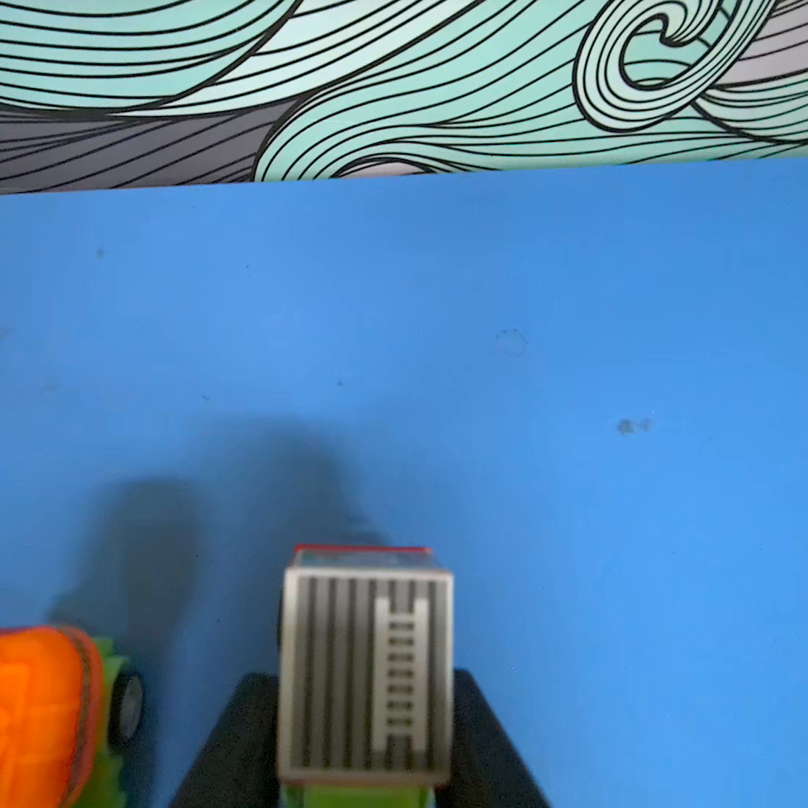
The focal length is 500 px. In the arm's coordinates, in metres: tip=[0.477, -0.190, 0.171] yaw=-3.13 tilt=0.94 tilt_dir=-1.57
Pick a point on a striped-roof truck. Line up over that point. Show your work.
Striped-roof truck: pixel (364, 668)
Going straight down, the gripper lands at: (355, 696)
Error right in the image ≈ 0.002 m
Error up in the image ≈ 0.004 m
Image right, in the arm's axes = (cos(yaw), sin(yaw)) = (cos(-3.13), sin(-3.13)) = (-1.000, -0.012)
Image up, in the arm's axes = (-sin(yaw), cos(yaw)) = (0.012, -1.000)
Move = error right * image right + error up * image up = 0.002 * (-1.000, -0.012) + 0.004 * (0.012, -1.000) = (-0.002, -0.004) m
New position = tip + move = (0.477, -0.190) + (-0.002, -0.004) = (0.475, -0.194) m
Length of the move = sqrt((-0.002)^2 + (-0.004)^2) = 0.004 m
Lined up before moving (within 0.02 m)? 0.004 < 0.02, so yes
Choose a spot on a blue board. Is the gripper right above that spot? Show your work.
Blue board: pixel (653, 346)
Going straight down, the gripper lands at: (355, 696)
Error right in the image ≈ 0.089 m
Error up in the image ≈ 0.085 m
Image right, in the arm's axes = (cos(yaw), sin(yaw)) = (cos(-3.13), sin(-3.13)) = (-1.000, -0.012)
Image up, in the arm's axes = (-sin(yaw), cos(yaw)) = (0.012, -1.000)
Move = error right * image right + error up * image up = 0.089 * (-1.000, -0.012) + 0.085 * (0.012, -1.000) = (-0.088, -0.086) m
New position = tip + move = (0.477, -0.190) + (-0.088, -0.086) = (0.389, -0.276) m
Length of the move = sqrt((-0.088)^2 + (-0.086)^2) = 0.123 m
Lined up (within 0.02 m)? 0.123 >= 0.02, so no
